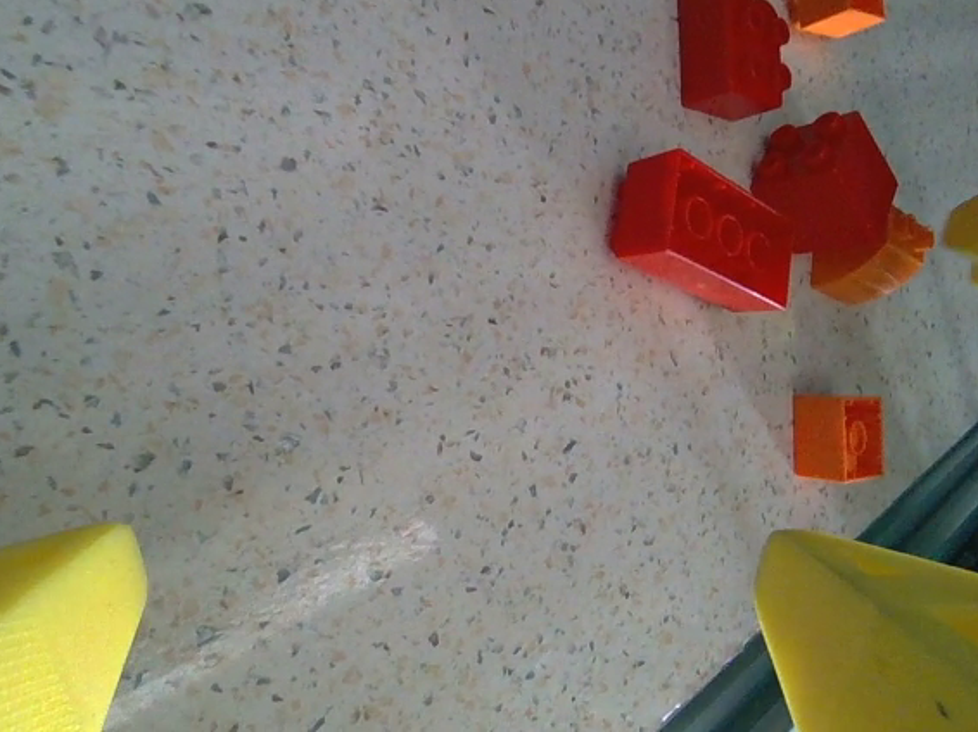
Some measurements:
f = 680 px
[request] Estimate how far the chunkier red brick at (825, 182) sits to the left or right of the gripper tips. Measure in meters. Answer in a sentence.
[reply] Laterally, the chunkier red brick at (825, 182) lies away from the gripper tips by 0.132m right.
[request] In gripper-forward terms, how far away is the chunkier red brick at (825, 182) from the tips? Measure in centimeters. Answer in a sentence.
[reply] The fingertips would draw level with the chunkier red brick at (825, 182) after a forward move of 16.7cm.
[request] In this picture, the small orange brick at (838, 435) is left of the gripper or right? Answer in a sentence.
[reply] Horizontally, the small orange brick at (838, 435) is offset from the gripper to the right.
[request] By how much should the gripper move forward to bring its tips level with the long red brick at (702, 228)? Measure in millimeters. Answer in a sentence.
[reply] The axial distance from the jaws to the long red brick at (702, 228) is 124mm.
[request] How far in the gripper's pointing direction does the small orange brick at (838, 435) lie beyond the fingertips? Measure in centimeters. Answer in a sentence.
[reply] Looking down the gripper's axis, the fingertips are behind the small orange brick at (838, 435) by 13.8cm.
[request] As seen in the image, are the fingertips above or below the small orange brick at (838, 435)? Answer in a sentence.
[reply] The fingertips appear below the small orange brick at (838, 435) in the image.
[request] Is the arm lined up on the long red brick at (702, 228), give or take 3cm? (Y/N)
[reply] N
